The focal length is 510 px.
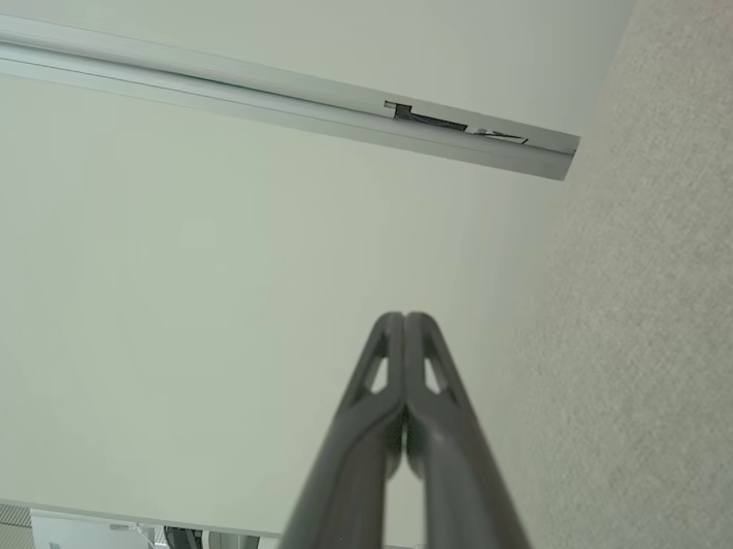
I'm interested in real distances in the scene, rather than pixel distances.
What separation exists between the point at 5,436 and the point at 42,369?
0.804 feet

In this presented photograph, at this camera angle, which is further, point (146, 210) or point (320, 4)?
point (146, 210)

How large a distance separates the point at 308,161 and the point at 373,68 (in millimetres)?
148

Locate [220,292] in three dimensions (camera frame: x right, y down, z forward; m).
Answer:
(-0.230, 0.028, 0.828)

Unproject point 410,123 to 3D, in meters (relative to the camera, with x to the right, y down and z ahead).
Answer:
(0.059, -0.198, 0.671)

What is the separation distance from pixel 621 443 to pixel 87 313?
2.834 ft

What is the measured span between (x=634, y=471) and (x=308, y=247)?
0.611 meters

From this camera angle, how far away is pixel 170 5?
2.000 feet

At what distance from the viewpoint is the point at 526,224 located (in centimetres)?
72.7

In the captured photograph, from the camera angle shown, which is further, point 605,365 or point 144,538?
point 144,538

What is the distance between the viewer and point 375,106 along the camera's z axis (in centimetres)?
65.9

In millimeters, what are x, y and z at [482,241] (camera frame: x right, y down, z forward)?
(173, -50, 747)

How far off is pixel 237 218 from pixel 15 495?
36.08 inches

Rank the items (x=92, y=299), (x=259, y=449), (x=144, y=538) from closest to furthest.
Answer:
(x=92, y=299) → (x=259, y=449) → (x=144, y=538)

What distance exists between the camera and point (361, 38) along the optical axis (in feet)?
2.010

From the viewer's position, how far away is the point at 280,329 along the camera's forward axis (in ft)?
2.829

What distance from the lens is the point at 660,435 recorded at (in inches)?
7.88

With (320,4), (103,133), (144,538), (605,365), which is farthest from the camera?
(144,538)

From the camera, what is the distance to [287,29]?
61.3 cm

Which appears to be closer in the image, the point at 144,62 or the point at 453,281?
the point at 144,62

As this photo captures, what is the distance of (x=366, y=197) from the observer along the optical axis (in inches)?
28.40

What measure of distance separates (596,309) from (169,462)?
1.039 m

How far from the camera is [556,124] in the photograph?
25.49 inches
